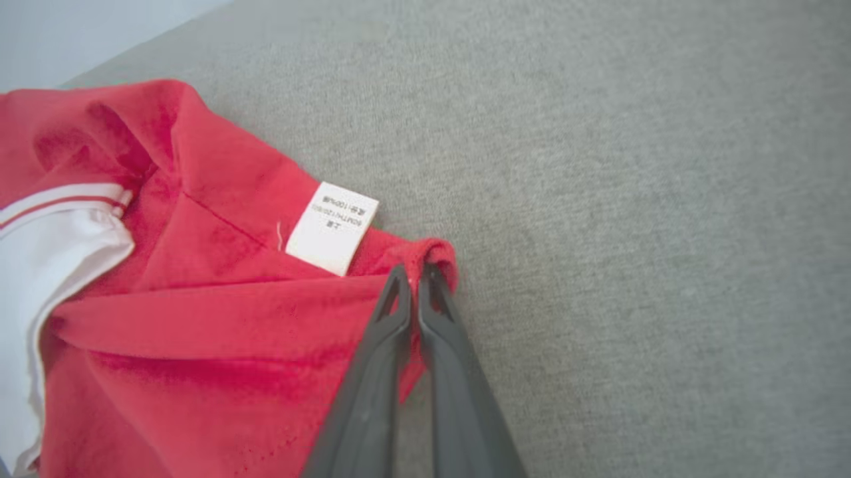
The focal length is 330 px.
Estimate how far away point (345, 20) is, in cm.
20.5
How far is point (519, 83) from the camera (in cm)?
14.9
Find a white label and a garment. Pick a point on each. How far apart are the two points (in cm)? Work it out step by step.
White label: at (332, 227), depth: about 13.5 cm
Garment: at (199, 299), depth: about 12.7 cm
Gap across the image: about 5.9 cm
Depth gap = 13.5 - 12.7 = 0.8 cm
Distance = sqrt(gap across the image^2 + depth gap^2) = sqrt(5.9^2 + 0.8^2) = 6.0 cm
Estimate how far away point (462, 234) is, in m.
0.130
